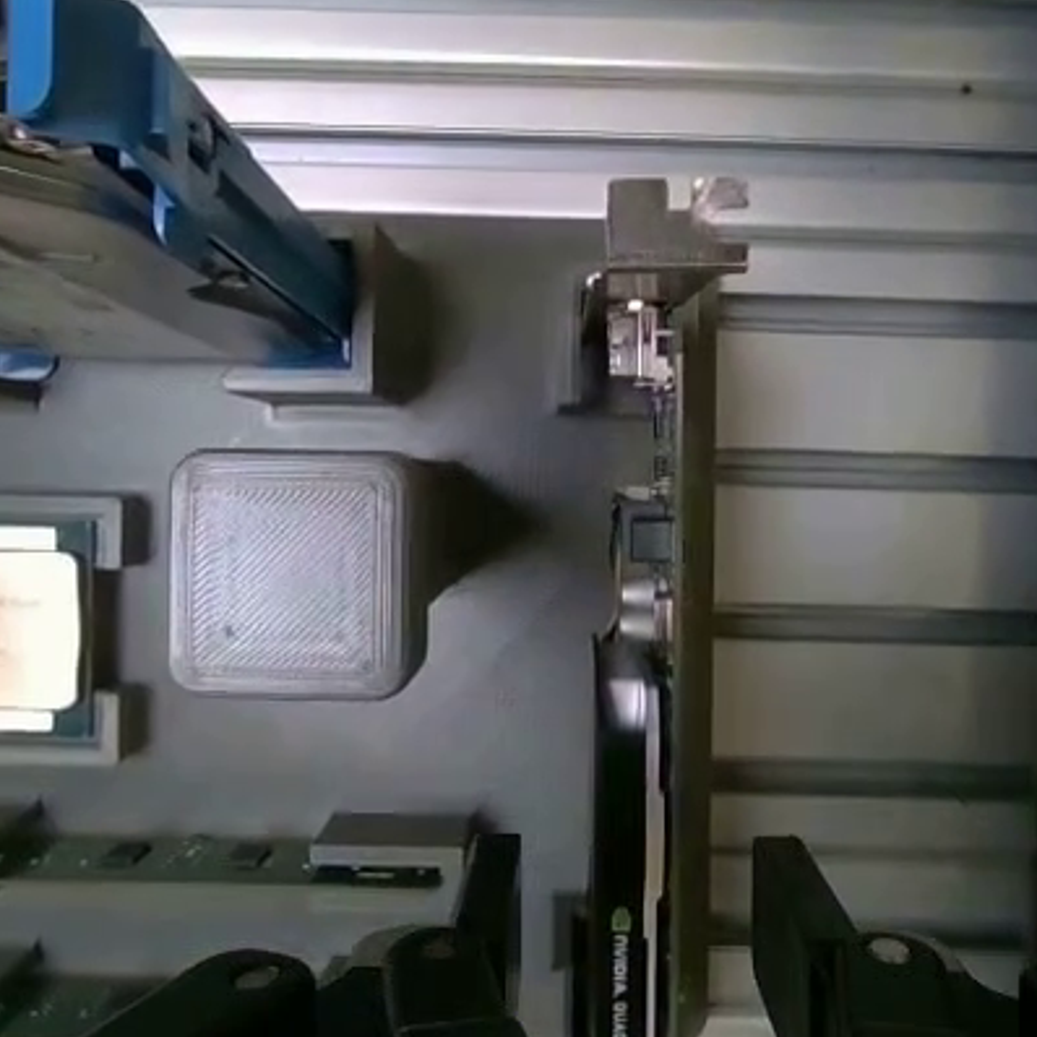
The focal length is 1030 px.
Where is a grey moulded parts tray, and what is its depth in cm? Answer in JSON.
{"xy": [303, 551], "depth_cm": 11.5}
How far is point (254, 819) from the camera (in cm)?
25.4
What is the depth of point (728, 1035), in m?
0.26
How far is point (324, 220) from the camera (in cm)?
26.0
